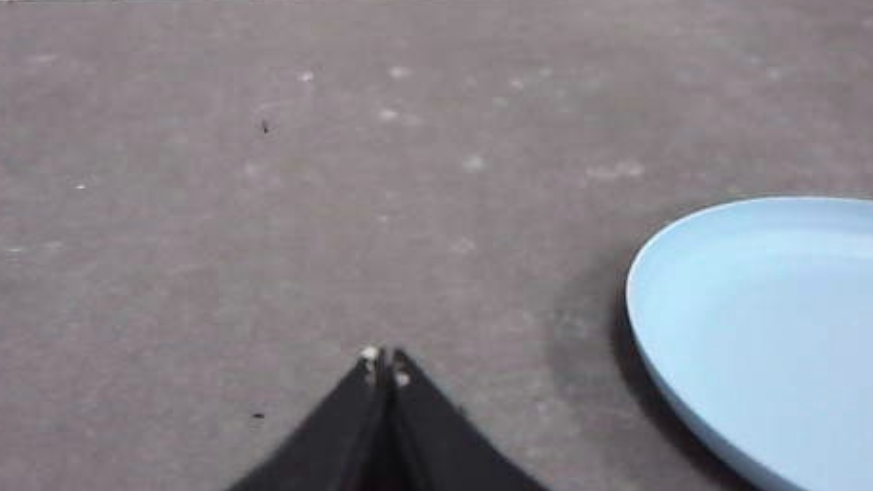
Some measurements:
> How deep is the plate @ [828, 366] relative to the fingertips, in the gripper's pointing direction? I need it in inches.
6.7
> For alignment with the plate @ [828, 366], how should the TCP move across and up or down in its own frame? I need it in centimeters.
right: 16.7, then down: 10.0
